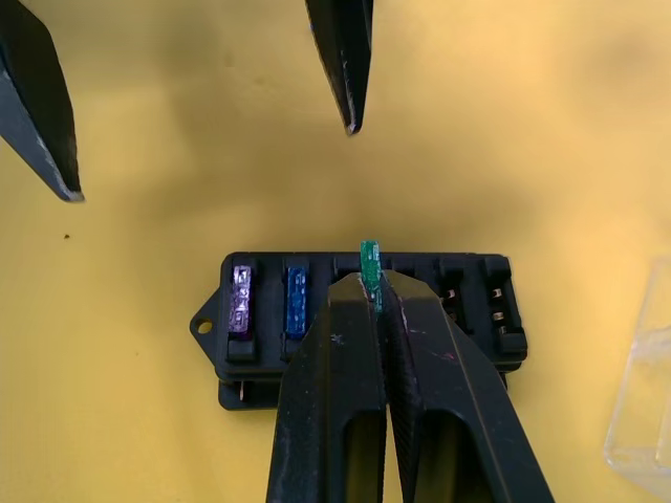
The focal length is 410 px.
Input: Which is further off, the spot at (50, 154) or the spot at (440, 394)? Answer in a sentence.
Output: In terms of distance to the camera, between the spot at (50, 154) and the spot at (440, 394) the larger belongs to the spot at (50, 154).
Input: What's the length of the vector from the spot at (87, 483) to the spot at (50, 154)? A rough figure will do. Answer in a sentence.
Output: The distance of the spot at (87, 483) from the spot at (50, 154) is about 9 cm.
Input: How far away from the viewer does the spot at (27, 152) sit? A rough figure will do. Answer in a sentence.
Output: The z-distance from the camera to the spot at (27, 152) is 9 cm.
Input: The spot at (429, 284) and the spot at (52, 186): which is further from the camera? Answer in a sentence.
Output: Comparing the spot at (52, 186) and the spot at (429, 284), the more distant object is the spot at (429, 284).
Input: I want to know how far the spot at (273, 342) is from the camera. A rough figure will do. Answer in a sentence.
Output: The spot at (273, 342) is at a depth of 11 cm.
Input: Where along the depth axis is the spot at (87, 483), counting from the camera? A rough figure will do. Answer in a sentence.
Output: Measured from the camera, the spot at (87, 483) is 11 cm away.
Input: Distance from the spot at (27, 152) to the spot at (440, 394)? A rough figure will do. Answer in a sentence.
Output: The vector from the spot at (440, 394) to the spot at (27, 152) has a length of 10 cm.
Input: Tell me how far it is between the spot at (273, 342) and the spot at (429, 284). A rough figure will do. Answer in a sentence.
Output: The distance separating the spot at (273, 342) and the spot at (429, 284) is roughly 5 cm.
